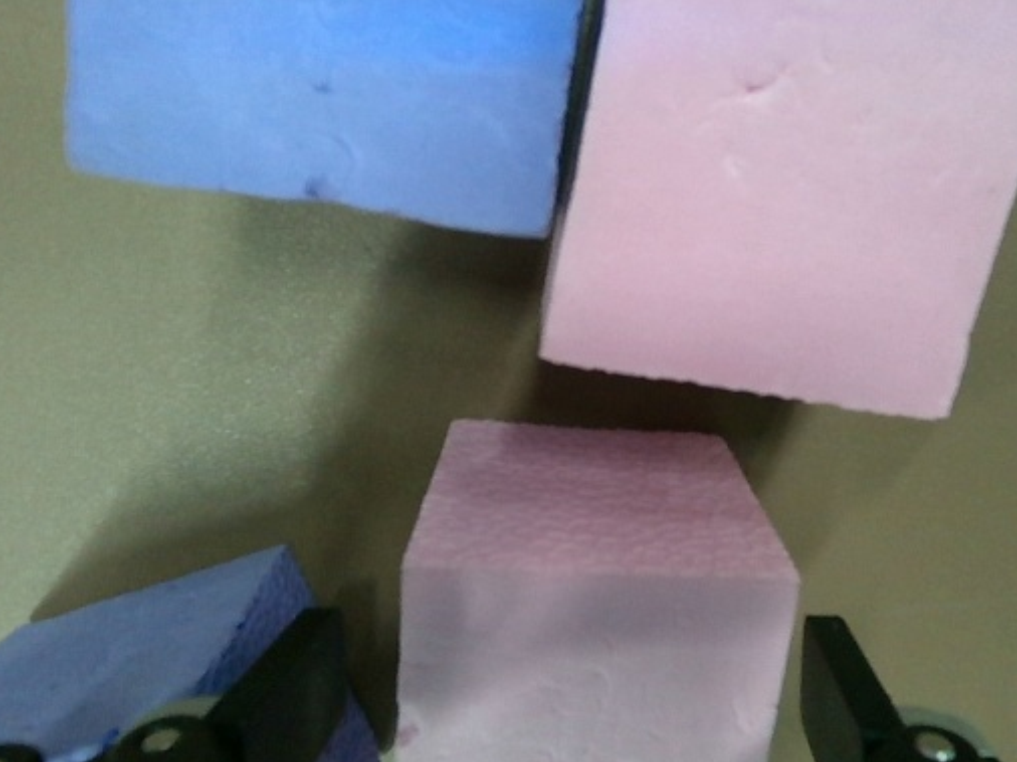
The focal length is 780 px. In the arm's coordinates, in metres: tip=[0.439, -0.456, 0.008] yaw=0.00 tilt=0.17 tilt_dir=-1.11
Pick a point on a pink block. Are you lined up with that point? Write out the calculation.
Pink block: pixel (829, 65)
Where the gripper would land: (574, 655)
Gap right in the picture ≈ 0.035 m
Gap up in the picture ≈ 0.111 m
Picture right, in the arm's axes = (cos(yaw), sin(yaw)) = (cos(0.00), sin(0.00)) = (1.000, 0.000)
Picture up, in the arm's axes = (-sin(yaw), cos(yaw)) = (0.000, 1.000)
Move = gap right * picture right + gap up * picture up = 0.035 * (1.000, 0.000) + 0.111 * (0.000, 1.000) = (0.035, 0.111) m
Target = tip + move = (0.439, -0.456) + (0.035, 0.111) = (0.474, -0.345) m
Distance to move = sqrt(0.035^2 + 0.111^2) = 0.116 m
Lined up (within 0.02 m)? 0.116 >= 0.02, so no
